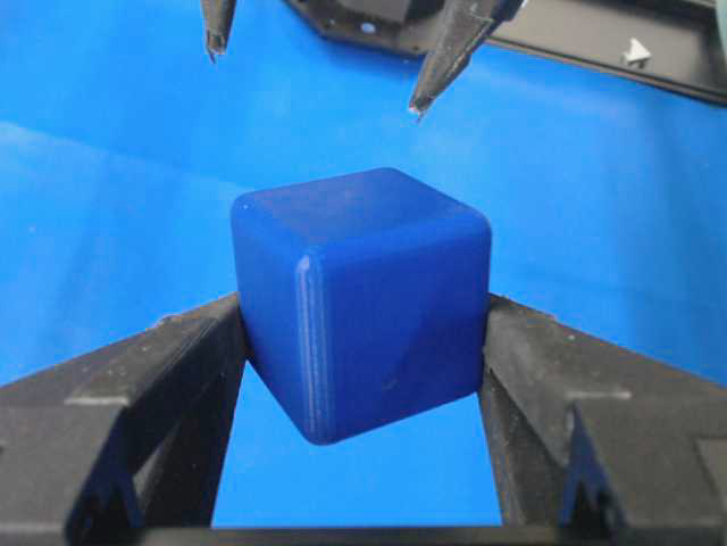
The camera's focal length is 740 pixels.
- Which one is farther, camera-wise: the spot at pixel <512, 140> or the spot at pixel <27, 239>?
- the spot at pixel <512, 140>
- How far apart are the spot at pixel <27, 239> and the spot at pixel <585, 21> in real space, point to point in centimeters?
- 56.9 centimeters
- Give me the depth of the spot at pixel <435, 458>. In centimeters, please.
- 44.1 centimeters
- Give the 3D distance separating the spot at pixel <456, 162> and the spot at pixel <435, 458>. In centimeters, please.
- 25.0 centimeters
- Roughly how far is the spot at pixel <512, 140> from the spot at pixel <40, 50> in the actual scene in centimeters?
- 37.8 centimeters
